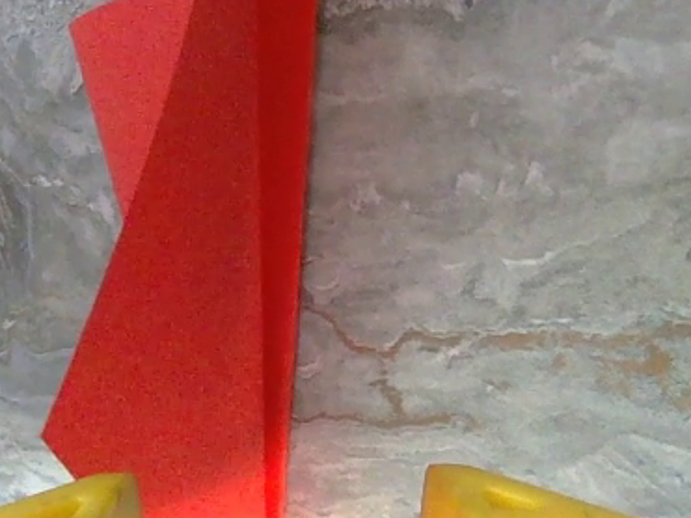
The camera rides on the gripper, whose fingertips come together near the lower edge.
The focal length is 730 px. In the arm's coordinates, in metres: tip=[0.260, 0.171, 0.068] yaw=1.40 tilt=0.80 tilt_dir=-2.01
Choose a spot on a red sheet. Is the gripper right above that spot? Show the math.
Red sheet: pixel (207, 286)
Where the gripper would land: (490, 370)
Offset right in the image: about -0.049 m
Offset up in the image: about 0.011 m
Image right, in the arm's axes = (cos(yaw), sin(yaw)) = (cos(1.40), sin(1.40)) = (0.170, 0.985)
Image up, in the arm's axes = (-sin(yaw), cos(yaw)) = (-0.985, 0.170)
Move = offset right * image right + offset up * image up = -0.049 * (0.170, 0.985) + 0.011 * (-0.985, 0.170) = (-0.019, -0.046) m
Goal = tip + move = (0.260, 0.171) + (-0.019, -0.046) = (0.241, 0.125) m
Length of the move = sqrt((-0.019)^2 + (-0.046)^2) = 0.050 m
Lined up (within 0.02 m)? 0.050 >= 0.02, so no
